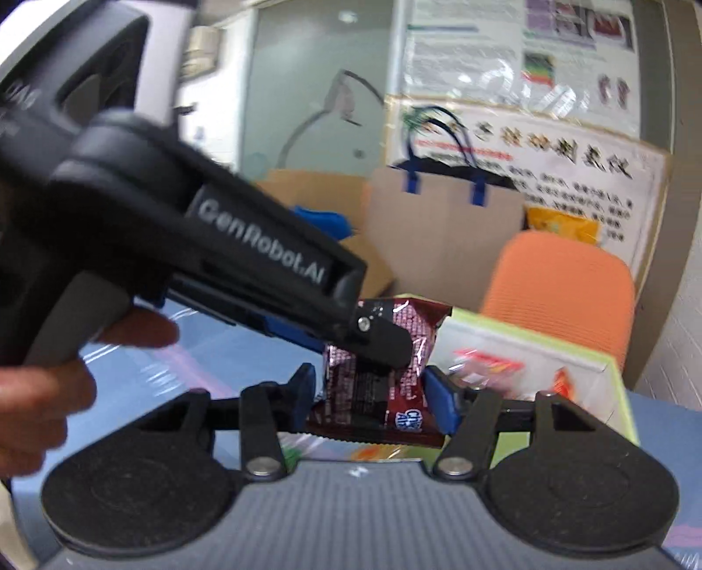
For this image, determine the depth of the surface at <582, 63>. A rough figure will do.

Approx. 628 millimeters

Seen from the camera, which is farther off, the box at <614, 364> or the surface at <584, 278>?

The surface at <584, 278>

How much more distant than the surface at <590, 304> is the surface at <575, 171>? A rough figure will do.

Approx. 196 millimeters

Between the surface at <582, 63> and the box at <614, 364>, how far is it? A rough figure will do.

Approx. 929 millimeters

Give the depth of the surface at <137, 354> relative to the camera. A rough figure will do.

Approx. 359 millimeters

